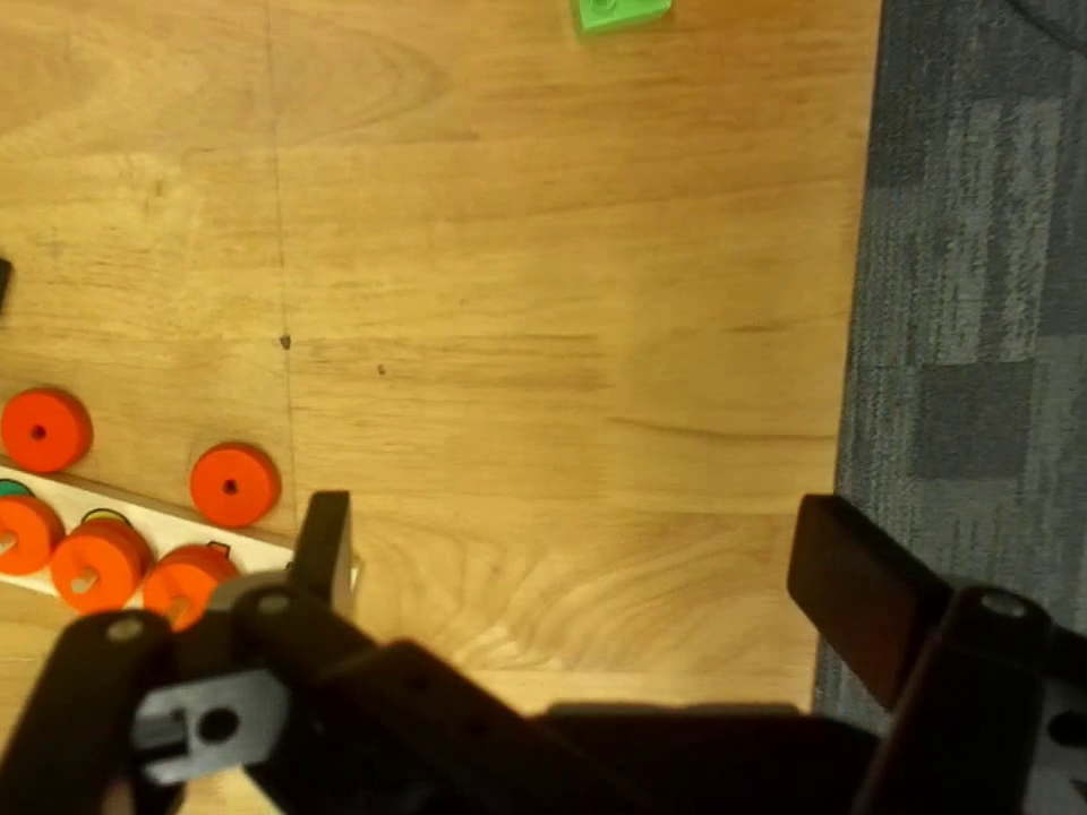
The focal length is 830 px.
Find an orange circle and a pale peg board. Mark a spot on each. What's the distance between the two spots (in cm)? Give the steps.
Orange circle: pixel (232, 477), depth ≈ 35.6 cm
Pale peg board: pixel (77, 496), depth ≈ 36.6 cm
Difference in the image plane ≈ 7.1 cm
Depth difference = 36.6 - 35.6 = 1.0 cm
Straight-line distance = sqrt(difference in the image plane^2 + depth difference^2) = sqrt(7.1^2 + 1.0^2) = 7.2 cm
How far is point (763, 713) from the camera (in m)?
0.10
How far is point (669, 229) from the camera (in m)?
0.33
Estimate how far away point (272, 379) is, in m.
0.36
